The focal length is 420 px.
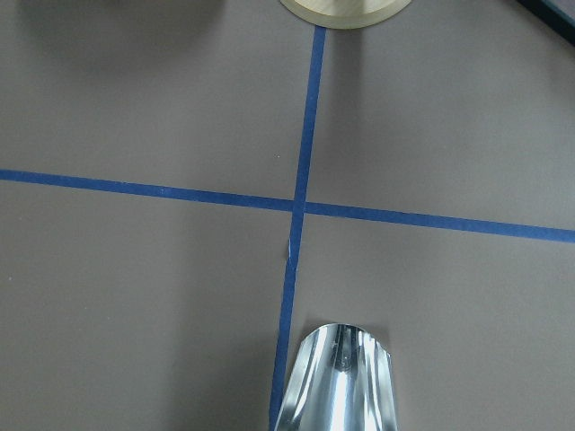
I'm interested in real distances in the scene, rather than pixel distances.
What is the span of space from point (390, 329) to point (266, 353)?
4.26 inches

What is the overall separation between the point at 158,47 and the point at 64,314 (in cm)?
26.1

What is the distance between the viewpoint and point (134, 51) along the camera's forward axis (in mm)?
386

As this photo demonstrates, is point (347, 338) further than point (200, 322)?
No

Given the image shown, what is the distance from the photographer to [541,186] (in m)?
0.346

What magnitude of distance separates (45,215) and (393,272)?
1.053 ft

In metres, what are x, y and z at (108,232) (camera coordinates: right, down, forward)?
(-0.165, 0.016, 0.379)

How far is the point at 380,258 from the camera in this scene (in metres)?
0.356

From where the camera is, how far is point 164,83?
38.1 cm

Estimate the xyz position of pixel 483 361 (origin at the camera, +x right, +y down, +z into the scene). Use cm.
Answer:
(16.2, 12.2, 34.4)

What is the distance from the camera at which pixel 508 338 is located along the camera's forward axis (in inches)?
13.49

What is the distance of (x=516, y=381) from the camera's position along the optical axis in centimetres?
34.1

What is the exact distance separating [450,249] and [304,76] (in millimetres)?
196

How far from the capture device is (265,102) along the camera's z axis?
372 mm

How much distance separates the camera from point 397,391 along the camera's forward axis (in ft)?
1.148

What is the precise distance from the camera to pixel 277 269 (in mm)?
363

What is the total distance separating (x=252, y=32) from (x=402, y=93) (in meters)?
0.145

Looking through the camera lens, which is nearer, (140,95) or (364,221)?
(364,221)

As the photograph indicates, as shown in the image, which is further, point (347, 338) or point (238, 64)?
point (238, 64)

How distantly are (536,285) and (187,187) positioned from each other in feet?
1.015

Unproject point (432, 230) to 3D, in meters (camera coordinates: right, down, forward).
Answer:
(0.122, 0.014, 0.353)
